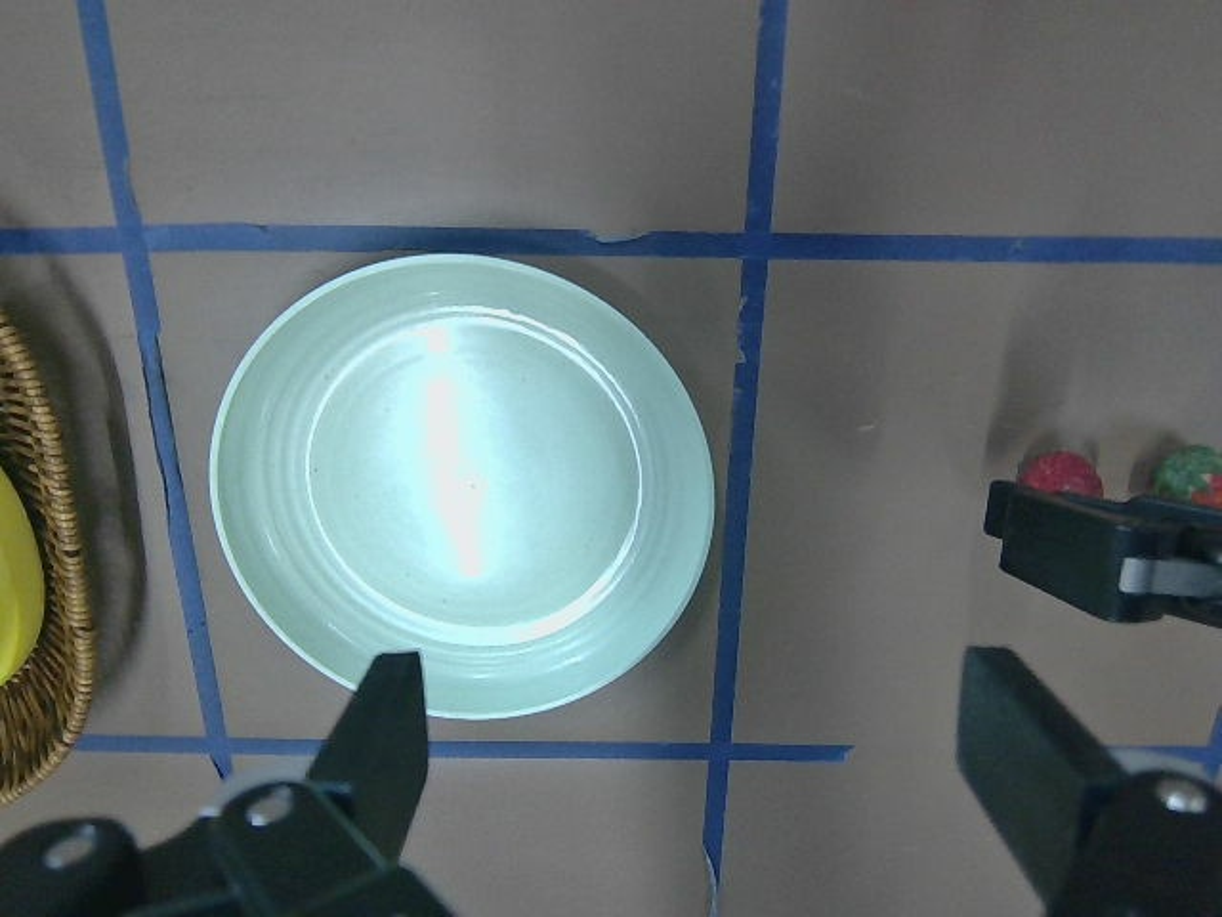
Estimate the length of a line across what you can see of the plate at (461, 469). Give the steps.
True size ~ 19.5 cm
Edges: (223, 406), (704, 562)
Apparent size = sqrt((704 - 223)**2 + (562 - 406)**2) = 506 px
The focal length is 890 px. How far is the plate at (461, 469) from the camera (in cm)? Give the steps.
Distance = focal length * true size / apparent size = 890 * 19.5 / 506 = 34.3 cm
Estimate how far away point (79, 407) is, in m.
0.36
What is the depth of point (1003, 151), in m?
0.33
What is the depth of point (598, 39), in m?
0.31
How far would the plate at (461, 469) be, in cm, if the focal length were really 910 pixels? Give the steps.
Distance = focal length * true size / apparent size = 910 * 19.5 / 506 = 35.1 cm
